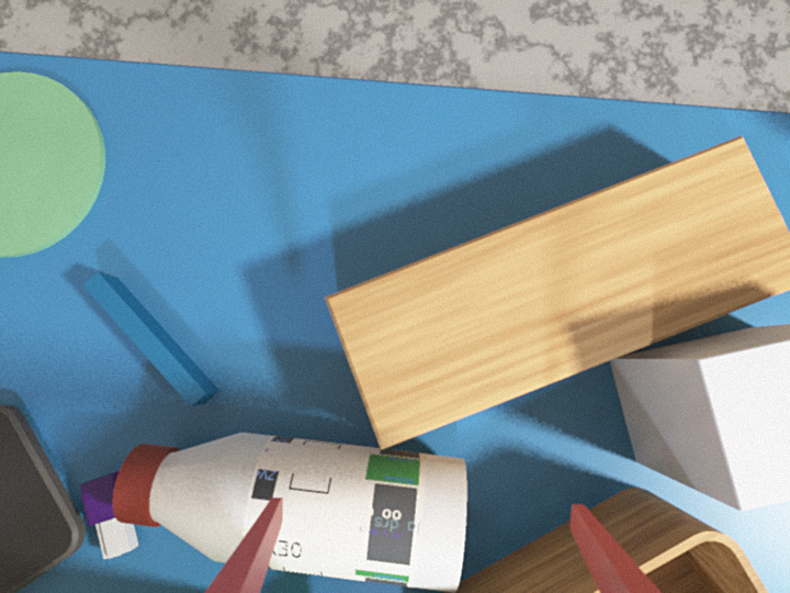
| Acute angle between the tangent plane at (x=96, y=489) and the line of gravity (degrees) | 85 |
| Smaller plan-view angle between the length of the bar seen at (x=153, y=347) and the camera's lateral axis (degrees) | 46 |
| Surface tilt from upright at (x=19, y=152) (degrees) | 90 |
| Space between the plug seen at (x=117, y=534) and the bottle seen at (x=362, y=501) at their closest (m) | 0.010 |
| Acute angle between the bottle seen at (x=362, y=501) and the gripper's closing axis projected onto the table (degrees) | 5 |
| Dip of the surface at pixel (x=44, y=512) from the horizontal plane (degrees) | 0 |
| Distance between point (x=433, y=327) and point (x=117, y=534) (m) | 0.159 |
